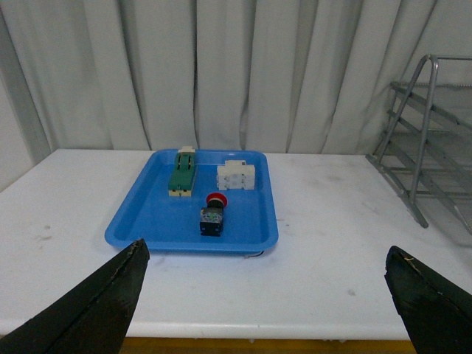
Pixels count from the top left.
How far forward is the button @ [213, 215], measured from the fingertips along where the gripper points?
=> Approximately 12.2 inches.
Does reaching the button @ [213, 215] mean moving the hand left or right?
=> I'm going with left.
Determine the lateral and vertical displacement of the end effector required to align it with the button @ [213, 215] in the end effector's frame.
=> Go 1.8 inches to the left and 8.6 inches down.
